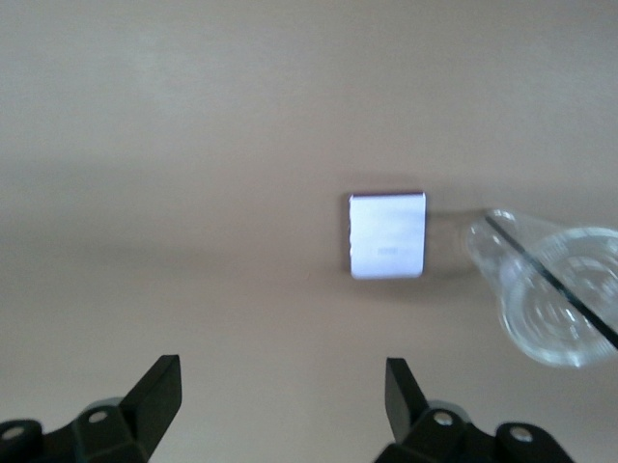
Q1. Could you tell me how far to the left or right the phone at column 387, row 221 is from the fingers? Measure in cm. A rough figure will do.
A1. Roughly 9 centimeters right for the phone at column 387, row 221.

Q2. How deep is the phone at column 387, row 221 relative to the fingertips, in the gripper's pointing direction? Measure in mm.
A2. Around 216 millimeters forward.

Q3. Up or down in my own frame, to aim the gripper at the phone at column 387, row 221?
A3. You'd move up.

